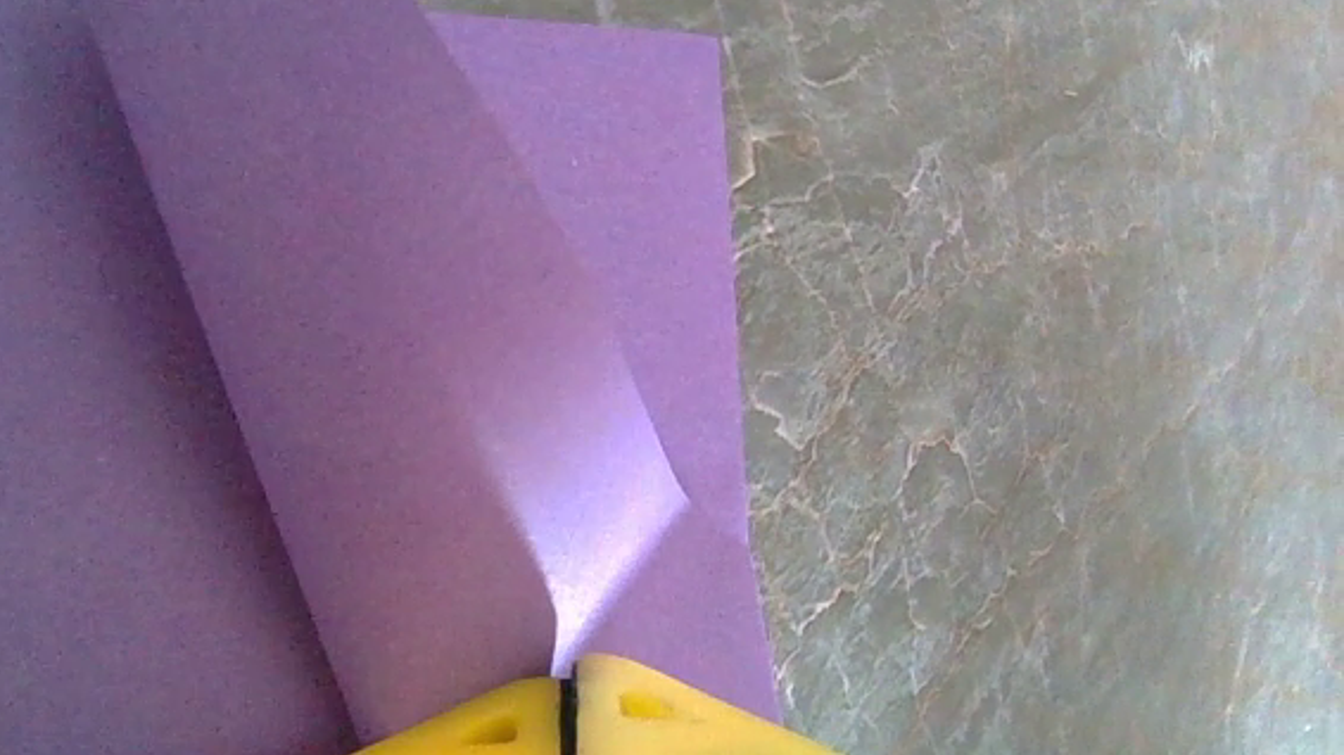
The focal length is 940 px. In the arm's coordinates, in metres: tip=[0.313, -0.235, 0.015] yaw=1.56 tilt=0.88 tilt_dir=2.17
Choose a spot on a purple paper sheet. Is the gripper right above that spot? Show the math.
Purple paper sheet: pixel (466, 471)
Going straight down, the gripper lands at: (548, 700)
Offset right in the image ≈ -0.013 m
Offset up in the image ≈ 0.026 m
Image right, in the arm's axes = (cos(yaw), sin(yaw)) = (cos(1.56), sin(1.56)) = (0.011, 1.000)
Image up, in the arm's axes = (-sin(yaw), cos(yaw)) = (-1.000, 0.011)
Move = offset right × image right + offset up × image up = -0.013 × (0.011, 1.000) + 0.026 × (-1.000, 0.011) = (-0.026, -0.013) m
New position = tip + move = (0.313, -0.235) + (-0.026, -0.013) = (0.287, -0.248) m
Length of the move = √((-0.026)² + (-0.013)²) = 0.029 m
Lined up (within 0.02 m)? 0.029 ≥ 0.02, so no
